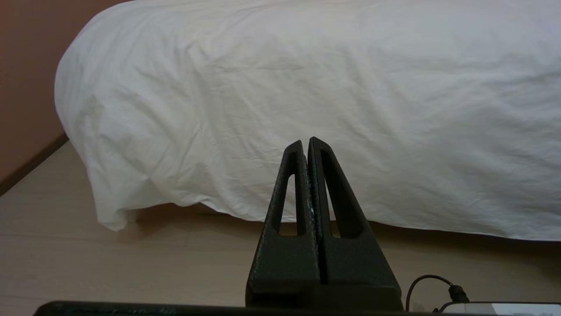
depth to the surface at column 513, row 211 (inches): 23
estimated depth of the surface at column 227, row 186 (inches): 26
the surface at column 8, row 35 depth (from camera) (inches): 46
